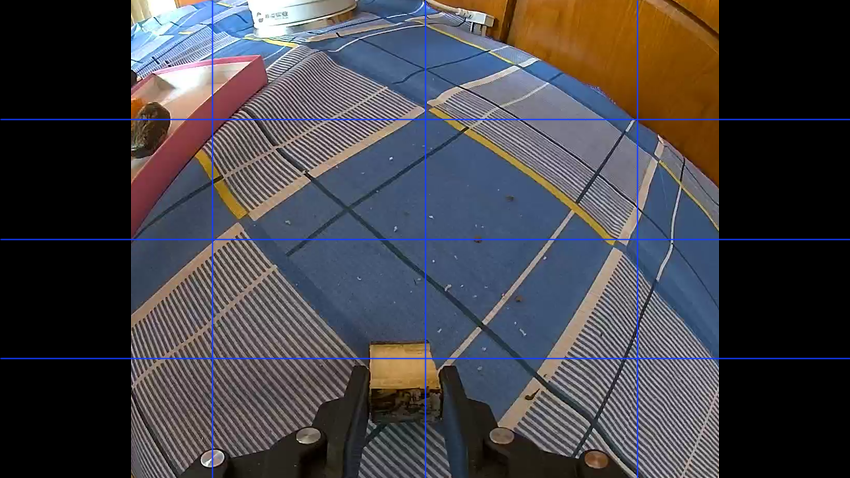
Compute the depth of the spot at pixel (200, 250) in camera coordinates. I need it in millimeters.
roughly 149 mm
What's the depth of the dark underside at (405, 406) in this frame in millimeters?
roughly 103 mm
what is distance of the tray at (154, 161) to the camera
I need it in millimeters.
roughly 148 mm
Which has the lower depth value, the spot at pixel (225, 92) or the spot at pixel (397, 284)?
the spot at pixel (397, 284)
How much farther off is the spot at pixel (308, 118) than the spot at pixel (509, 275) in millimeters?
roughly 54 mm
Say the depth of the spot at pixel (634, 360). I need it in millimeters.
roughly 144 mm
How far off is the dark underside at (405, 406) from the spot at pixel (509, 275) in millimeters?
roughly 90 mm
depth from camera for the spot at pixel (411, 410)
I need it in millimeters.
roughly 103 mm
